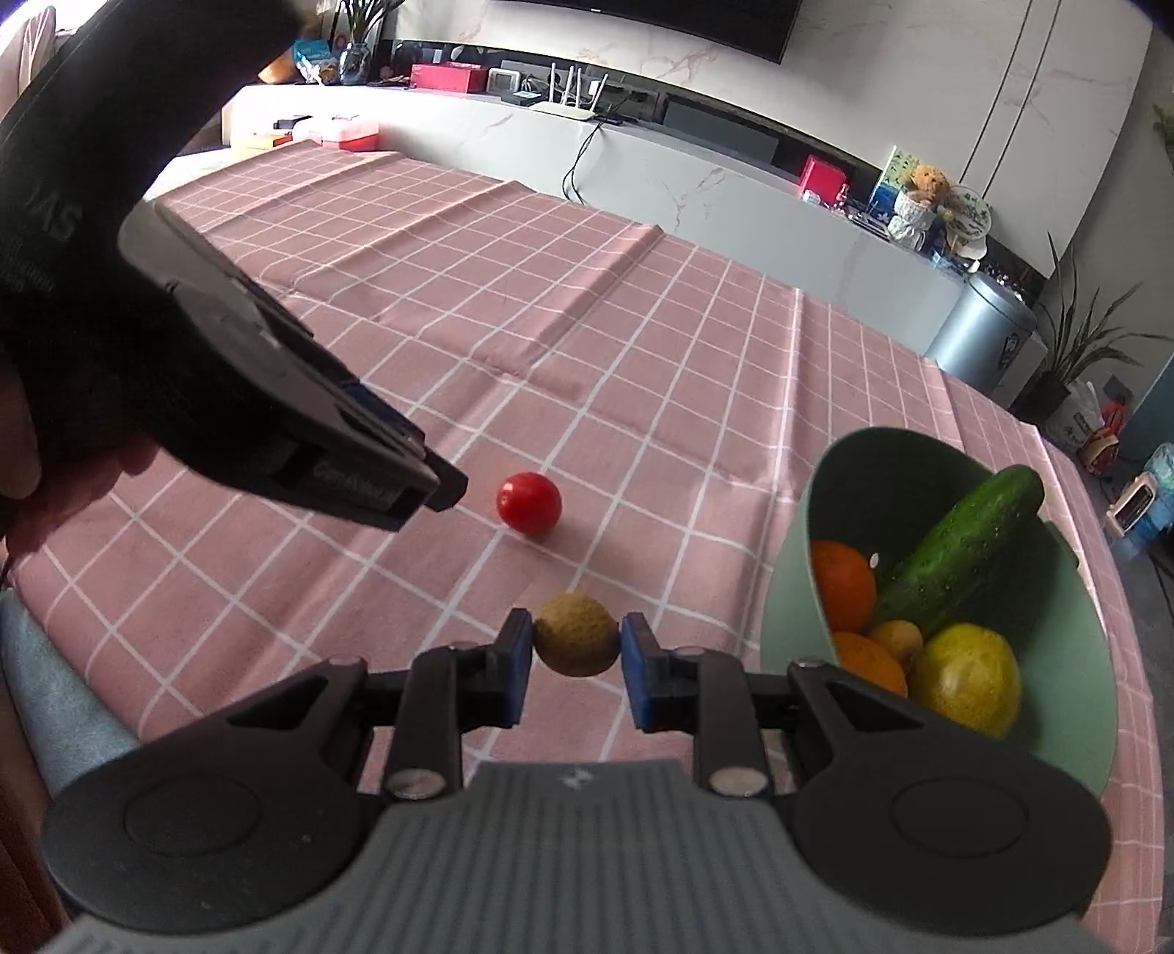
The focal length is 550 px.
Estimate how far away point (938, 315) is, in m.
1.399
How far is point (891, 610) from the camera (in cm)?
19.9
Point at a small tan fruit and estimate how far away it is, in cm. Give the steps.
Position in the image: (574, 644)
Edges: (575, 592), (575, 677)
Size in pixels = 677 - 592 = 85 px
True size: about 2.3 cm
Distance from the camera = focal length * true size / size in pixels = 550 * 2.3 / 85 = 14.9 cm
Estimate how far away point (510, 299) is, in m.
0.376
